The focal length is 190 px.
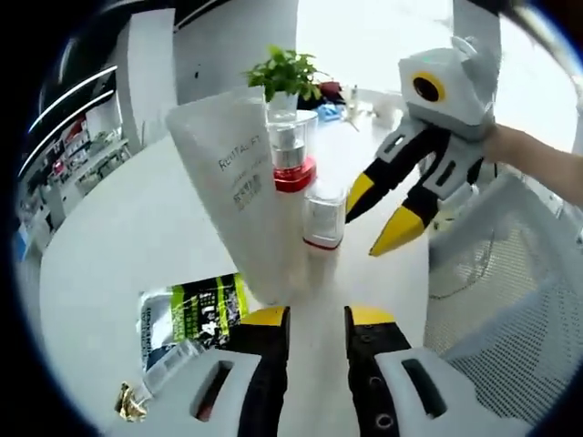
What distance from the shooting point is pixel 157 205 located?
309mm

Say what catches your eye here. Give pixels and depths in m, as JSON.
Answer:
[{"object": "white Revitalift tube", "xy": [241, 191], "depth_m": 0.084}]

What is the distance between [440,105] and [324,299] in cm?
20.9

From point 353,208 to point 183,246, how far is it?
24.0 cm

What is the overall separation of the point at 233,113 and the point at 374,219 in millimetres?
256

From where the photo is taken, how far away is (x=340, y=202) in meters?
0.123

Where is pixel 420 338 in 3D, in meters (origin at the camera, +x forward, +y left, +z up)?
(0.154, -0.116, -0.120)

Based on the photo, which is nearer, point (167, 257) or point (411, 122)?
point (411, 122)

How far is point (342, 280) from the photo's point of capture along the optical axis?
21.0cm

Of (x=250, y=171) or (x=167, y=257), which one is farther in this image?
(x=167, y=257)

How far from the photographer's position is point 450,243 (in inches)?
8.49

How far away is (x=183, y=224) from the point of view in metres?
0.271

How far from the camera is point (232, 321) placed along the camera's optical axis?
167 millimetres

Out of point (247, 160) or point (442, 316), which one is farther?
point (442, 316)

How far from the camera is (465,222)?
7.78 inches

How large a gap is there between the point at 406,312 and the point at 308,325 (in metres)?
0.108

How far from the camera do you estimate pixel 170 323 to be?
0.153 metres

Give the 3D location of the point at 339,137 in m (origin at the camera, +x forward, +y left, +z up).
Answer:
(0.562, -0.091, 0.274)
